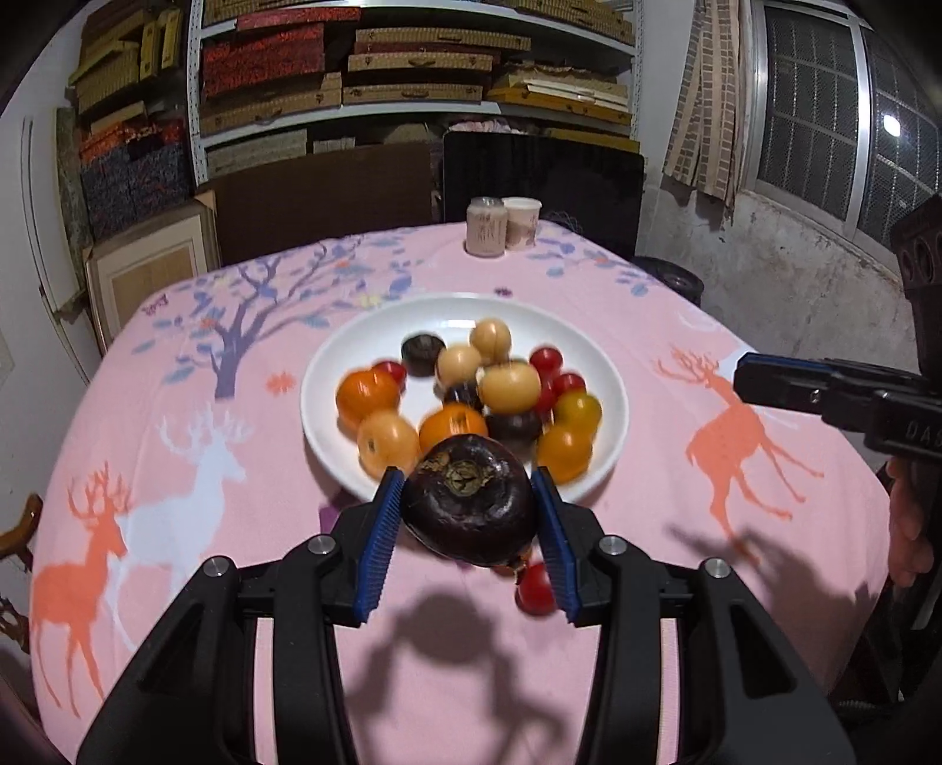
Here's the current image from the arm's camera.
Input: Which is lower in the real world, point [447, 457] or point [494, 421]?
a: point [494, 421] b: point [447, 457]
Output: a: point [494, 421]
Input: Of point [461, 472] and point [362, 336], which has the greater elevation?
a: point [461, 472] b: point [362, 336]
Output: a: point [461, 472]
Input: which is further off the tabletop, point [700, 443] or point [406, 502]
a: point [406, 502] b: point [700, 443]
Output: a: point [406, 502]
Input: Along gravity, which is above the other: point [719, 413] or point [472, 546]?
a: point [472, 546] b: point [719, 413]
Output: a: point [472, 546]
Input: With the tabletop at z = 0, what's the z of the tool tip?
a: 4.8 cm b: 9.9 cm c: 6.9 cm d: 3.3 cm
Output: b: 9.9 cm
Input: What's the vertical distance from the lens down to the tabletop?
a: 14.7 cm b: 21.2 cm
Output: b: 21.2 cm
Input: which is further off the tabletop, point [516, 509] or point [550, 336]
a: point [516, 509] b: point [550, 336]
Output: a: point [516, 509]
